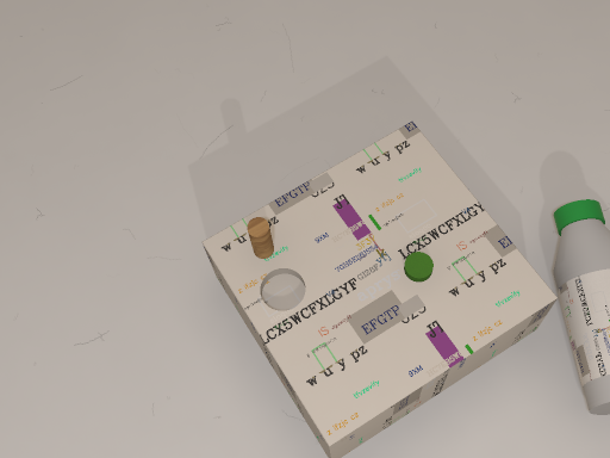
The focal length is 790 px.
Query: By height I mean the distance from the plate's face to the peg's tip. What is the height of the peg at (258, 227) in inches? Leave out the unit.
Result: 1.3
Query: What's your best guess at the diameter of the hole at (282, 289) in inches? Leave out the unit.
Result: 1.1
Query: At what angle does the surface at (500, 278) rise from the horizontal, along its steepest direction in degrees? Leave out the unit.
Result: 0
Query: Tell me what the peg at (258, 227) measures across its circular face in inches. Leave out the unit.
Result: 0.5
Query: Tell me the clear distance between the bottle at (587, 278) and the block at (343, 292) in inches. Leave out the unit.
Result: 0.5
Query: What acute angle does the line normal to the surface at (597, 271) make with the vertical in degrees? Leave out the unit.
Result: 16
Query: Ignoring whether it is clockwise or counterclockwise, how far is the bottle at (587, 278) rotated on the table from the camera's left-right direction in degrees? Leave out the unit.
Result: 84
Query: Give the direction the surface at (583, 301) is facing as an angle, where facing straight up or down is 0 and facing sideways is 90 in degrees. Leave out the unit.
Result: 47
